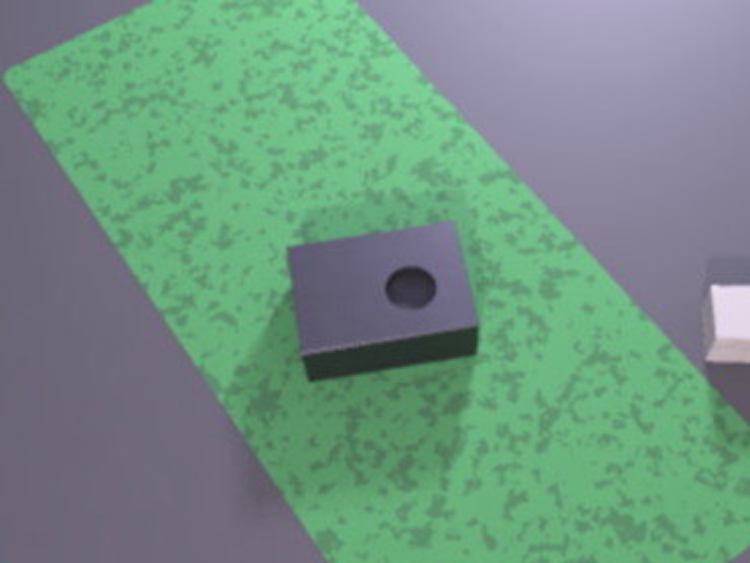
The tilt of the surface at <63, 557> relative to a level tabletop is 0 deg.
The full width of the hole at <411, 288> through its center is 2.9 cm.
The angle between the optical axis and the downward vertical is 32 deg.
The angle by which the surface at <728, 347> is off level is 88 deg.
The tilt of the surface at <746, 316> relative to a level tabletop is 0 deg.
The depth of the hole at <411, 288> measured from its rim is 1.0 cm.
